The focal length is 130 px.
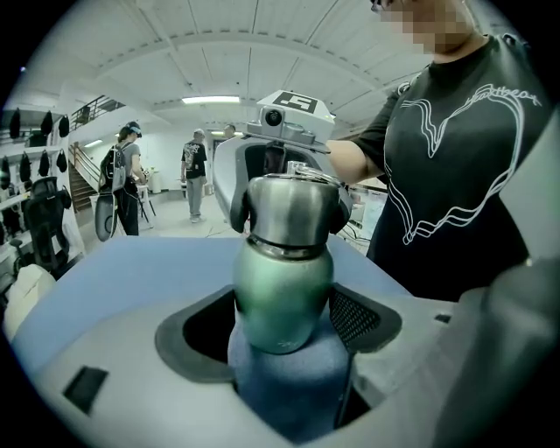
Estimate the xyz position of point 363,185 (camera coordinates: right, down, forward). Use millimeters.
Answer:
(1786, -787, 2602)

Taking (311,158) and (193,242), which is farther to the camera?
(193,242)

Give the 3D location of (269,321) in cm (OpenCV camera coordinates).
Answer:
(-0.8, 6.7, 7.6)

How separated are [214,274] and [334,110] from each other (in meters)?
4.23

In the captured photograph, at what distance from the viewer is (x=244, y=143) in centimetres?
11.4

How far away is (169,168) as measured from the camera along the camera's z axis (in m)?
3.46

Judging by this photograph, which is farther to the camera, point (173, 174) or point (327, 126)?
point (173, 174)

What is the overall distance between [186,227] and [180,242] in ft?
7.85

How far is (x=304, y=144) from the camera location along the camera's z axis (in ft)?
0.43

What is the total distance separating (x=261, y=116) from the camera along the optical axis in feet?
0.39

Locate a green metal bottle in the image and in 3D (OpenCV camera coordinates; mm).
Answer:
(282, 289), at (0, 39, 70)

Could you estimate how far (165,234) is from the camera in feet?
5.70

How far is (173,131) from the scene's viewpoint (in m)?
3.09

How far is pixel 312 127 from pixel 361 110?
3986mm

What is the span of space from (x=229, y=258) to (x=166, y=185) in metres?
5.38

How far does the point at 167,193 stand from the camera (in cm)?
361.7

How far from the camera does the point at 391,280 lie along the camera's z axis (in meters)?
0.17

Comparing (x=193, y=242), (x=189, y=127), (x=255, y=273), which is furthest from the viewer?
(x=189, y=127)
